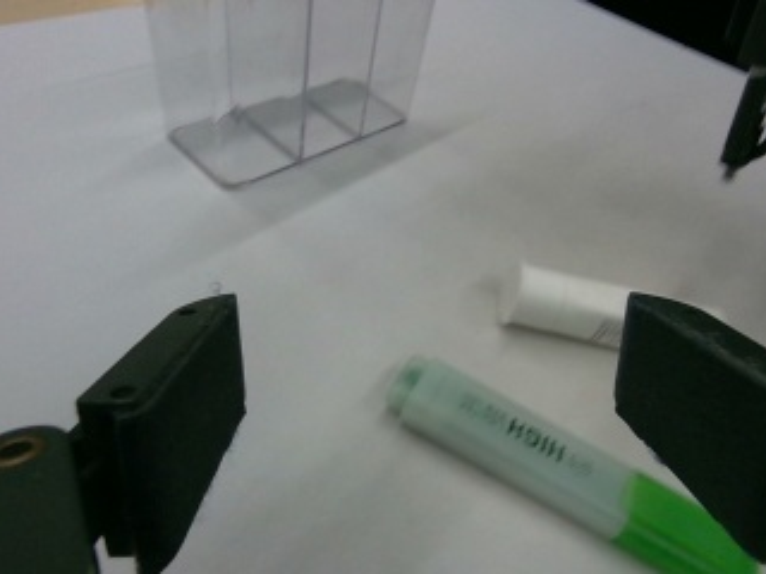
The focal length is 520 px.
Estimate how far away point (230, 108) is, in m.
0.215
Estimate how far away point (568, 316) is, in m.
0.201
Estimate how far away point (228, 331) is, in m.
0.090
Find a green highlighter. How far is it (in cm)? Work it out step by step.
Position in the image: (444, 405)
Endpoints: (555, 509), (592, 445)
Span in pixels = √((592 - 555)² + (509 - 445)²) = 74 px
Real span ≈ 2.4 cm
Distance from the camera = focal length × real span / span in pixels = 520 × 2.4 / 74 = 16.9 cm
